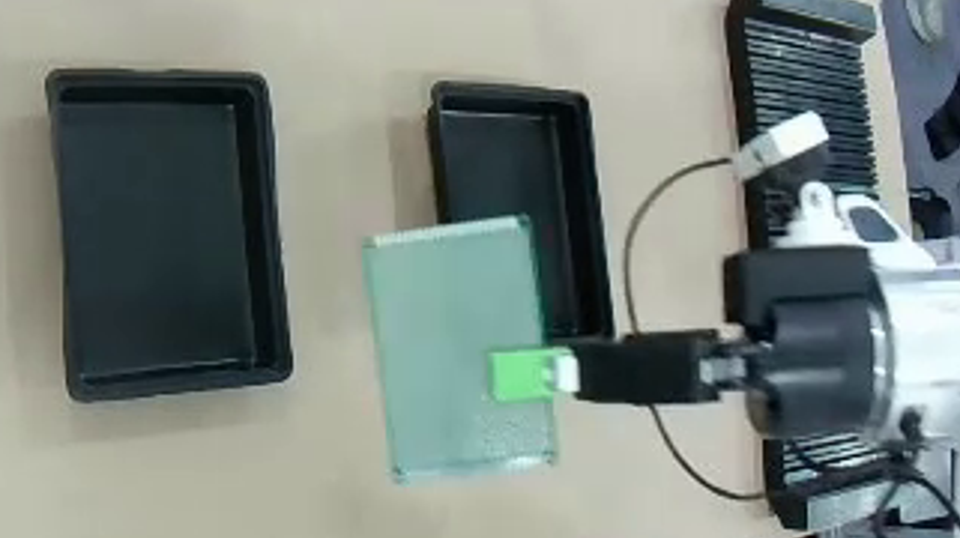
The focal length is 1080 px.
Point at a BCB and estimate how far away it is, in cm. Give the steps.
Location: (441, 318)
Edge pixels: (445, 224), (476, 473)
Size in the image = sqrt((476 - 445)^2 + (473 - 224)^2) = 251 px
True size: about 12.0 cm
Depth = focal length * true size / size in the image = 1080 * 12.0 / 251 = 51.6 cm
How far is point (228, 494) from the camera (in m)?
0.667
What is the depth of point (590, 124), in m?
0.761
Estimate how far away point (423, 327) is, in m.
0.516
